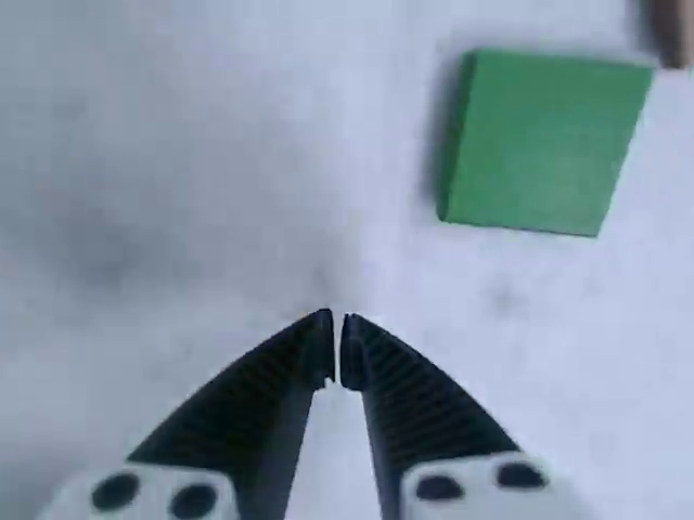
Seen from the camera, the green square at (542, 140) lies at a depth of 9.8 cm.
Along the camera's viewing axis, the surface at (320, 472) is 15.0 cm out.
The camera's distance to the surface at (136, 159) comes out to 11.2 cm.
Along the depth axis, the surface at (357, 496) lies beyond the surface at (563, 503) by 8.3 cm.
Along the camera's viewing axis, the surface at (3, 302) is 12.8 cm out.
